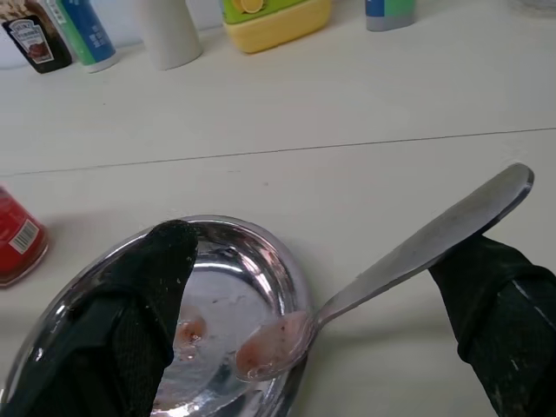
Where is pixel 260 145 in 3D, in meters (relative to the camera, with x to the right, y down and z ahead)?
(-0.012, -0.055, 0.295)

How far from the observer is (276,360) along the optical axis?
14.2cm

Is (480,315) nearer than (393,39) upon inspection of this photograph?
Yes

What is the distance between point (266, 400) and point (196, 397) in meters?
0.040

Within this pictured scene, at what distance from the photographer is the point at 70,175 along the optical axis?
335mm

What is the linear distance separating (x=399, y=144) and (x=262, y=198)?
10.9cm

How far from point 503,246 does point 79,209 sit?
303 millimetres

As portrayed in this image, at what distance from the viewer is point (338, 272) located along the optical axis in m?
0.185

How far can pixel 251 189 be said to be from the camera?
0.255 meters

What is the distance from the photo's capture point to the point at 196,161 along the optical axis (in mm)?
301

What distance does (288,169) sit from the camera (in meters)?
0.263

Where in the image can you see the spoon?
[383,271]

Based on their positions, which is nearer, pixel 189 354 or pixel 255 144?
pixel 189 354

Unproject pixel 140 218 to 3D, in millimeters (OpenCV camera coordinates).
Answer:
(-101, 6, 261)

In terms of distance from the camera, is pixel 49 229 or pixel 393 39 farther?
pixel 393 39

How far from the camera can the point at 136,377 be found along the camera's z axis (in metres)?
0.065

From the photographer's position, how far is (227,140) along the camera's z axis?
0.314 m

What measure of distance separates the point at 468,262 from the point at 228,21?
0.442m
